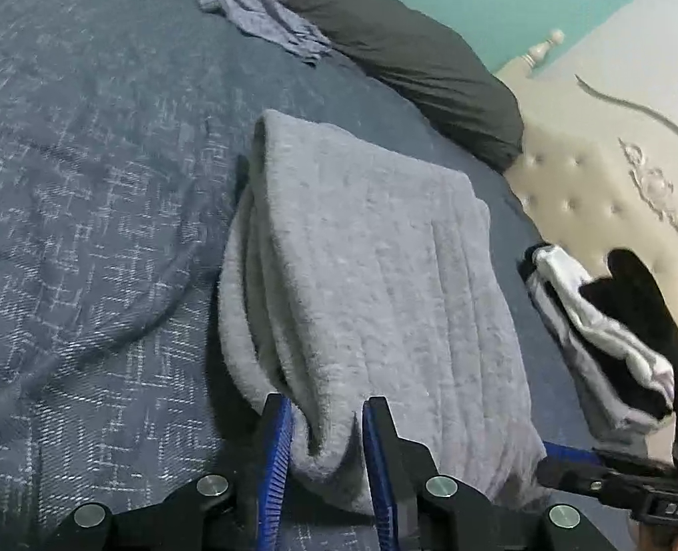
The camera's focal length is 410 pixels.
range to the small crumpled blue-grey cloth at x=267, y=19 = 58.0 centimeters
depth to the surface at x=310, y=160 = 23.1 centimeters
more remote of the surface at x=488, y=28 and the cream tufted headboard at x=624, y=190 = the surface at x=488, y=28
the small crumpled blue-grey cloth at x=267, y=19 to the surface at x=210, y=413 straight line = 63.7 centimeters
